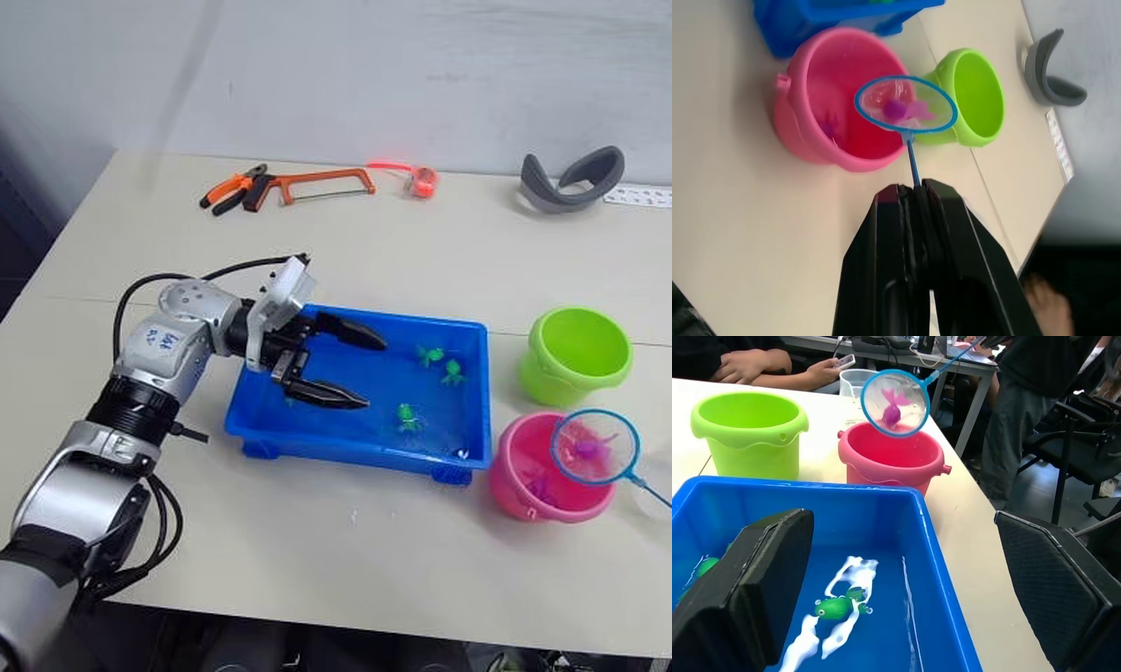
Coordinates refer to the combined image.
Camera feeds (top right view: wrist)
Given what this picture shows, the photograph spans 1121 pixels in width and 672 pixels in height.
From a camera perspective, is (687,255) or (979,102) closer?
(687,255)

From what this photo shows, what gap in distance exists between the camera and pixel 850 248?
6.5 cm

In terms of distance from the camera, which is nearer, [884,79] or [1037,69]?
[884,79]

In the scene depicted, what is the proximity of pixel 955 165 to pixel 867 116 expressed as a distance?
24.6 cm

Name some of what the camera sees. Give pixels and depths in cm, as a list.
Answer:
- pink fish [903,109]: 19.9 cm
- pink bucket [830,113]: 26.4 cm

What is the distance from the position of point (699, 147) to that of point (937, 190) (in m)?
0.197

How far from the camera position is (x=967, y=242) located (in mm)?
62

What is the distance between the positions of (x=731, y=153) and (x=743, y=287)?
10.3cm

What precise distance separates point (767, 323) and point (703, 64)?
0.205 m

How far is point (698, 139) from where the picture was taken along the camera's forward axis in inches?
7.80

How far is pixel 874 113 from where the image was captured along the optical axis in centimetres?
18.4

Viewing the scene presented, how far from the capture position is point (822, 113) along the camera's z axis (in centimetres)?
25.9

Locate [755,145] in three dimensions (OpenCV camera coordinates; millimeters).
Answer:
(-114, -17, 221)

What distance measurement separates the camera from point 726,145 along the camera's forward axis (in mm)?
209

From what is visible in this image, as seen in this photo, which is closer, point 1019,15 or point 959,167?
point 959,167

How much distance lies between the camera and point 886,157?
0.223 m

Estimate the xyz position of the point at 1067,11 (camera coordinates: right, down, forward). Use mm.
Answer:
(388, -351, 609)

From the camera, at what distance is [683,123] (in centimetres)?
19.3
